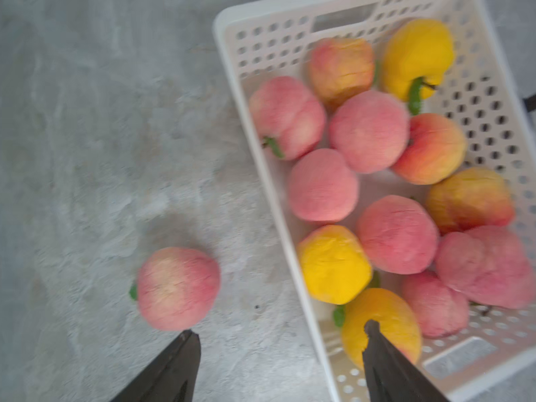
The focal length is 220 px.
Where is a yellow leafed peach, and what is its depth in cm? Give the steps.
Position in the image: (341, 63)
Edges: (309, 74), (374, 74)
Size in pixels = 374 - 309 = 65 px
Real size ≈ 6.5 cm
Distance from the camera = focal length * real size / size in pixels = 220 * 6.5 / 65 = 22.0 cm
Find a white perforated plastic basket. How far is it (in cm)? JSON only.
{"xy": [268, 32], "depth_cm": 20.4}
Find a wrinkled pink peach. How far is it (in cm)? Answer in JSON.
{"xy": [178, 275], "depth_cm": 17.9}
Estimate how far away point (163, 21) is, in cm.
25.4
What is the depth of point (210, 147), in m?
0.249
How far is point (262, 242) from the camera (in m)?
0.247
